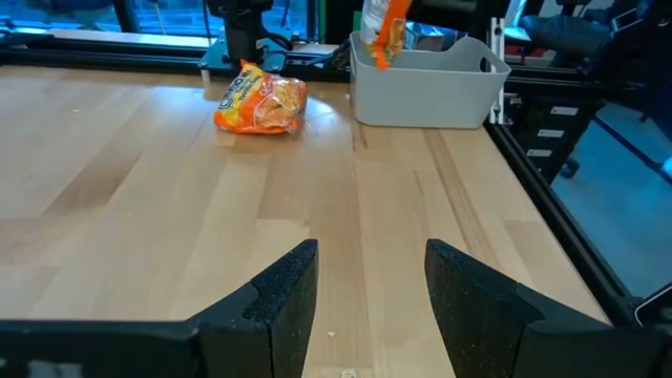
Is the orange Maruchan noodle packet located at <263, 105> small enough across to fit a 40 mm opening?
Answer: No.
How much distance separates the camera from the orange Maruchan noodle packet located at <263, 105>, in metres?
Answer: The orange Maruchan noodle packet located at <263, 105> sits about 0.401 m away.
